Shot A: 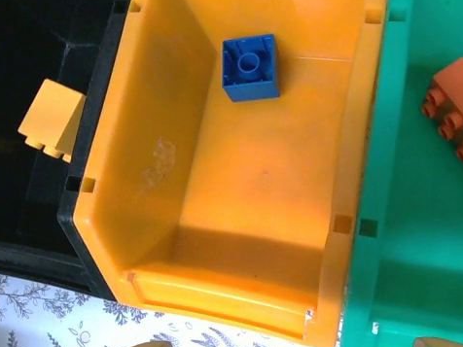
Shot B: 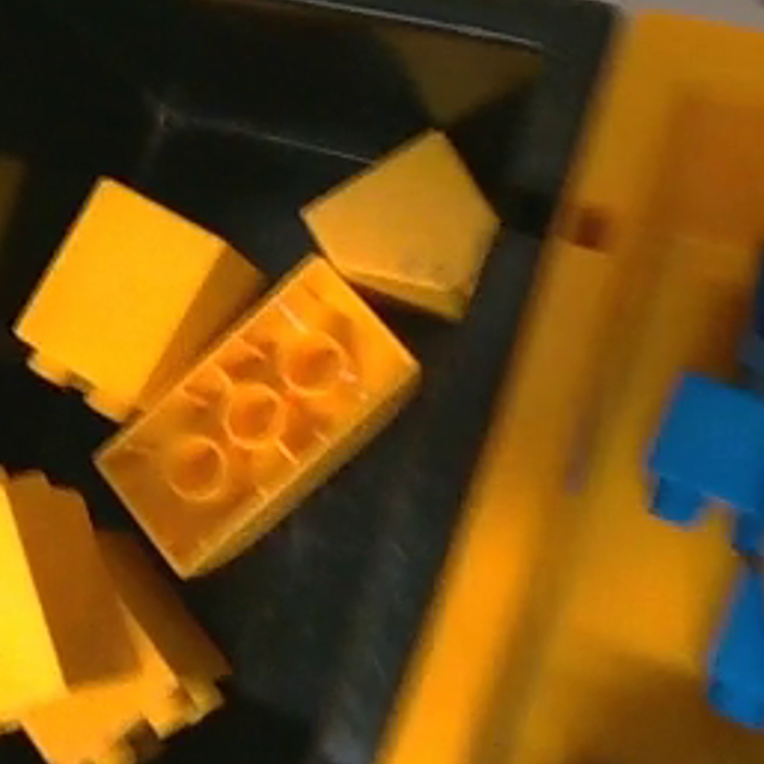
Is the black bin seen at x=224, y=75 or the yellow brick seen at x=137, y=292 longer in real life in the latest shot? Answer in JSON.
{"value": "black bin"}

